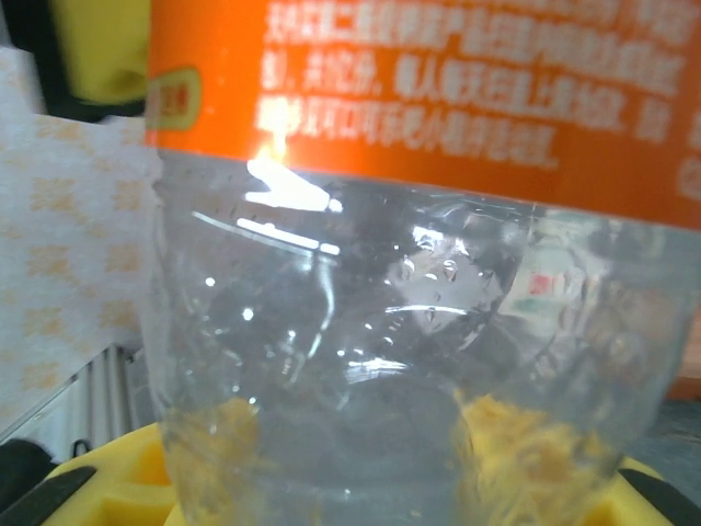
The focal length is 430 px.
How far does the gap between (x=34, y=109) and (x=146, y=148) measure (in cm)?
12.8

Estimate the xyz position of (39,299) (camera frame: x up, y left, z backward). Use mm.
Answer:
(-56, 441, -593)

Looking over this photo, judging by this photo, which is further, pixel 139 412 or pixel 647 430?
pixel 139 412

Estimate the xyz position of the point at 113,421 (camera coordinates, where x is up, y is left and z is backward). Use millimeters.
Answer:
(-203, 303, -532)

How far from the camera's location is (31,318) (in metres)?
0.60

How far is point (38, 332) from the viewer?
60.8cm

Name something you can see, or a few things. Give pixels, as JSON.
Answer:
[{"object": "bottle", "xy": [416, 274]}]

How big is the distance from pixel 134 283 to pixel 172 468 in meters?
0.66

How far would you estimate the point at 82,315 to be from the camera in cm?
62.9

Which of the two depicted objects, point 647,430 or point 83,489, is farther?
point 647,430

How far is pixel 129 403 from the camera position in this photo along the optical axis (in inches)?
21.89

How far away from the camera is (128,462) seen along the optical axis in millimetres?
64

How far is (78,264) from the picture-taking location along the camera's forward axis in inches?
23.69

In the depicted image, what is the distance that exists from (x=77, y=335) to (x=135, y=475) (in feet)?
2.28

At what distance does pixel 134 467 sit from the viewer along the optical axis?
6.3 cm

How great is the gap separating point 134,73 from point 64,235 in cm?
57.5

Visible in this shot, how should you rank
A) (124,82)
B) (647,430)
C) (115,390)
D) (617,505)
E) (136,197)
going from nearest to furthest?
(617,505)
(124,82)
(647,430)
(115,390)
(136,197)

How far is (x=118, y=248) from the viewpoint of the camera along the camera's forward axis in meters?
0.62
